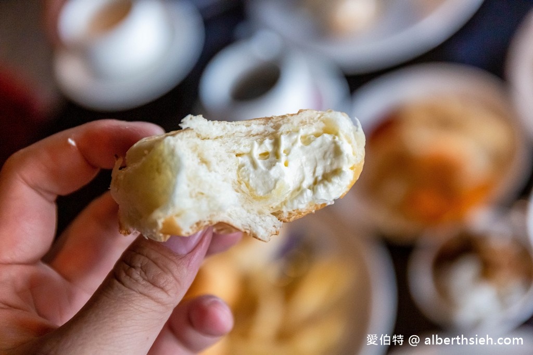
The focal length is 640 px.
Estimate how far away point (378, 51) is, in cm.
62.6
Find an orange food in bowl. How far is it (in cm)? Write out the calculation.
Position in the image: (436, 159)
Edges: (362, 193), (510, 126)
Size in pixels = √((510 − 362)² + (193 − 126)²) = 162 px
Physical size ≈ 14.5 cm
Depth = focal length × physical size ÷ size in pixels = 640 × 14.5 ÷ 162 = 57.3 cm
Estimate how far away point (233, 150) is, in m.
0.38
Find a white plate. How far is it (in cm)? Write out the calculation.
Position in the image: (322, 86)
Edges: (195, 111), (347, 82)
Size in pixels = √((347 − 195)² + (111 − 82)²) = 155 px
Physical size ≈ 14.9 cm
Depth = focal length × physical size ÷ size in pixels = 640 × 14.9 ÷ 155 = 61.5 cm
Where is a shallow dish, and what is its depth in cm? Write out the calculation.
Position in the image: (422, 90)
Edges: (341, 211), (504, 85)
Size in pixels = √((504 − 341)² + (211 − 85)²) = 206 px
Physical size ≈ 18.7 cm
Depth = focal length × physical size ÷ size in pixels = 640 × 18.7 ÷ 206 = 58.1 cm
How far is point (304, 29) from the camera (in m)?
0.67
